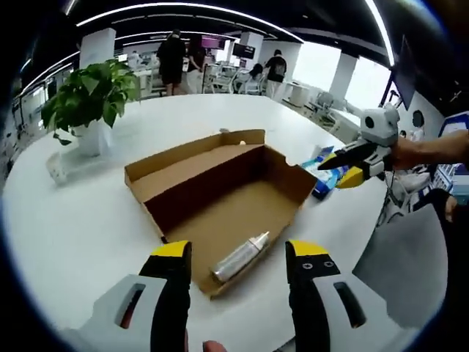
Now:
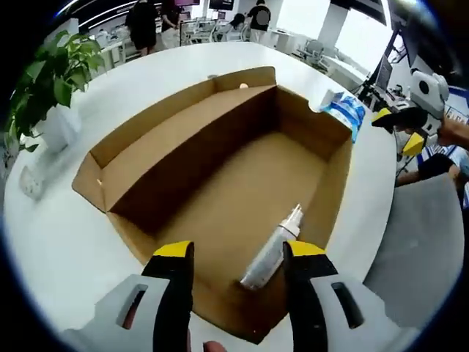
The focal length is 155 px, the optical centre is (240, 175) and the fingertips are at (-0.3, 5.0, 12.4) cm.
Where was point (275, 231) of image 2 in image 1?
[245, 244]
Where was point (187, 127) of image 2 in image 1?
[199, 168]
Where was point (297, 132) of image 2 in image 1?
[277, 180]
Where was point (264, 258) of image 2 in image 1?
[234, 261]
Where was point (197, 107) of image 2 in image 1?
[207, 155]
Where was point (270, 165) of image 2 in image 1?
[251, 202]
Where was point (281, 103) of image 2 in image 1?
[267, 157]
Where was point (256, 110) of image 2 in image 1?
[249, 161]
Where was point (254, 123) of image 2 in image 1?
[246, 171]
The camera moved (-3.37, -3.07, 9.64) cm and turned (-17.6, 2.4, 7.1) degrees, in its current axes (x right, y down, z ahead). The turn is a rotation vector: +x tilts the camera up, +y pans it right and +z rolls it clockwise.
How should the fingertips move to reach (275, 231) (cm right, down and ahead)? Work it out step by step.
Same point in image 1: (245, 244)
Lens distortion: small
With the camera's turn undone = (245, 244) rotated by (17.6, -2.4, -7.1) degrees = (243, 192)
Parallax in y = 192 - 231 = -39 px
Pixels from centre = 192 - 175 = 17 px
Depth = (focal length × move down - pixels from centre × move ahead) / parallax = (155 × (-3.07) - 17 × 9.64) / (-39) = (-475.85 - 163.88) / (-39) = -639.73 / (-39) = 16.4 cm
Right of the camera ≈ 4.0 cm
Down from the camera ≈ 6.4 cm
Offset = (right, down, depth) - fingertips = (4.0, 6.4, 16.4) - (-0.3, 5.0, 12.4) = (4.3, 1.4, 4.0) cm
Between the fingers? no
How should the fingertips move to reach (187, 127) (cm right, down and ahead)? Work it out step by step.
Same point in image 1: (199, 168)
Lens distortion: small
With the camera's turn undone = (199, 168) rotated by (17.6, -2.4, -7.1) degrees = (186, 124)
Parallax in y = 124 - 127 = -3 px, too small to triangulate
Estimated depth ≈ 16.2 cm
Right of the camera ≈ -5.9 cm
Down from the camera ≈ -5.3 cm
Offset = (right, down, depth) - fingertips = (-5.9, -5.3, 16.2) - (-0.3, 5.0, 12.4) = (-5.6, -10.3, 3.8) cm
Between the fingers? no
